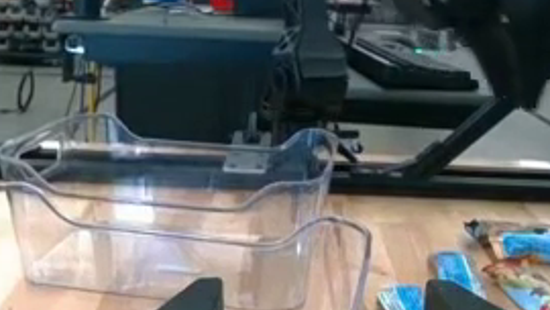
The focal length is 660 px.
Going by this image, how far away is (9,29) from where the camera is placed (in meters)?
3.510

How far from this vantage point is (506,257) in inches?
18.62

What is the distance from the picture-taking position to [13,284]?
0.415 m

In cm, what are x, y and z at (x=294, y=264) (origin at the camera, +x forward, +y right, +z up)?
(43.7, 1.3, -7.3)

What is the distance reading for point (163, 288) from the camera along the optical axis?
416 mm

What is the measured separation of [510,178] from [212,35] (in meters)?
0.428

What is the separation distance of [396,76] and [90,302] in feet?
1.588

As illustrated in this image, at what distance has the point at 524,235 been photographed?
491 millimetres

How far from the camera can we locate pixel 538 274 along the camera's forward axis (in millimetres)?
448

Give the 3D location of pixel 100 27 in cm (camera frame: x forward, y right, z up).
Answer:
(93.3, -24.5, 17.8)

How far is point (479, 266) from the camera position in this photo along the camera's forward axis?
462 mm

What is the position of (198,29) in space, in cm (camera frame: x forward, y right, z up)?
(88.9, -10.2, 16.6)

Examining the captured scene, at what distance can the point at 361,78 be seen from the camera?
2.604 ft

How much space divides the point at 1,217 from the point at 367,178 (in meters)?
0.309

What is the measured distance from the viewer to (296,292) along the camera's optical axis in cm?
42.0
